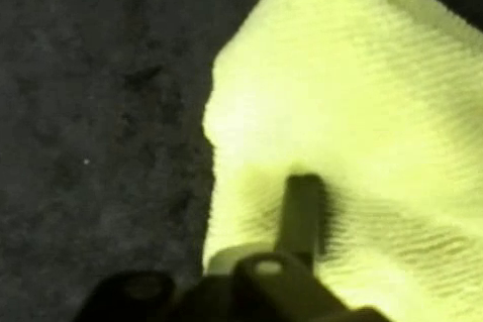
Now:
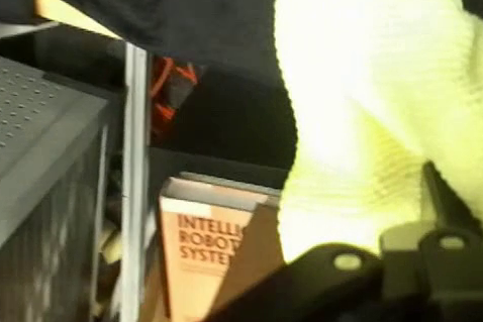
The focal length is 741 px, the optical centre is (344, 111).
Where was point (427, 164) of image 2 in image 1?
moved
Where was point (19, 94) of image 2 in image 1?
out of view
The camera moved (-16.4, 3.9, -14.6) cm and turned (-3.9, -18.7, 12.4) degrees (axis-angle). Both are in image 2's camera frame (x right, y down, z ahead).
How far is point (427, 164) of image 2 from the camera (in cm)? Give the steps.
Same point in image 1: it moved, so can't triangulate
Depth by eye ≈ 16.0 cm
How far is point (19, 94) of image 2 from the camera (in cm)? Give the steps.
Same point in image 1: out of view, so can't triangulate
Depth by eye ≈ 132.0 cm
